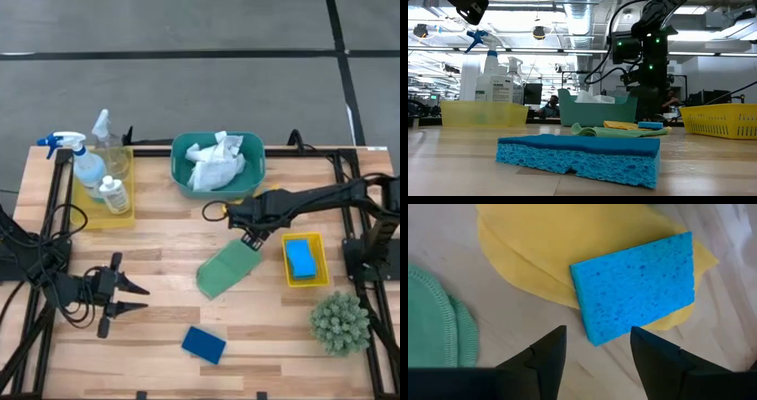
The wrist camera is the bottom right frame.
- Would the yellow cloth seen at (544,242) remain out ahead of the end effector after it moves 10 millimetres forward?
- Yes
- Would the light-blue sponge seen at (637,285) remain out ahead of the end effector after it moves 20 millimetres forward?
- Yes
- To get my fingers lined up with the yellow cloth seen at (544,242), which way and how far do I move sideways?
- Roughly 3.7 centimetres left.
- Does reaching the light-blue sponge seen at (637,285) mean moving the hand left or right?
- The light-blue sponge seen at (637,285)? right.
